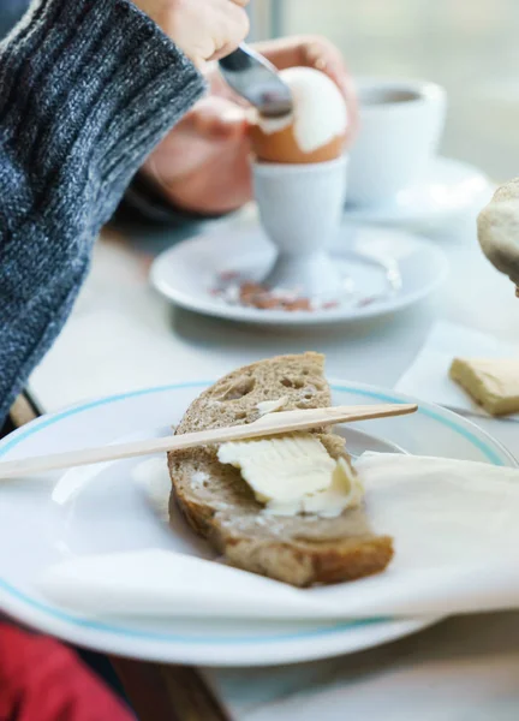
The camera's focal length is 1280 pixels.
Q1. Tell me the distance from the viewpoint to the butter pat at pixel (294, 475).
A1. Maybe 43 centimetres.

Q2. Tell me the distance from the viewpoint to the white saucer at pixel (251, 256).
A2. Maybe 70 centimetres.

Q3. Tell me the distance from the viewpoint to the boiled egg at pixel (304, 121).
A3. Maybe 62 centimetres.

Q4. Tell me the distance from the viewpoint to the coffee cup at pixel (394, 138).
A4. Maybe 71 centimetres.

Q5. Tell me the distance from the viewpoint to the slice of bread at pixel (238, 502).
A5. Maybe 43 centimetres.

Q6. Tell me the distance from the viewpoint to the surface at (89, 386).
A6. Maybe 57 centimetres.

